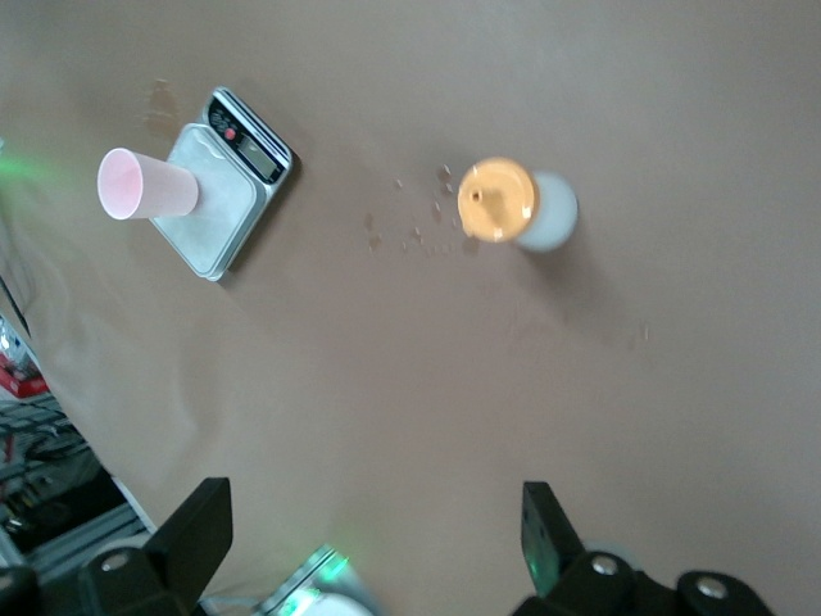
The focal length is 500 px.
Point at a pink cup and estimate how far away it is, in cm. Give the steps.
Position in the image: (137, 186)
Edges: (148, 157), (148, 217)
Apparent span = 217 - 157 = 60 px
True span ≈ 6.5 cm
Distance from the camera = focal length * true span / apparent span = 500 * 6.5 / 60 = 54.2 cm
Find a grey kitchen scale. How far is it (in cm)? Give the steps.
Position in the image: (237, 159)
Edges: (173, 247), (258, 117)
Apparent span = sqrt((258 - 173)^2 + (247 - 117)^2) = 155 px
True span ≈ 19.7 cm
Distance from the camera = focal length * true span / apparent span = 500 * 19.7 / 155 = 63.5 cm
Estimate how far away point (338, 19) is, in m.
0.539
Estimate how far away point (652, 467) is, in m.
0.461
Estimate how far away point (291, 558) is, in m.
0.664
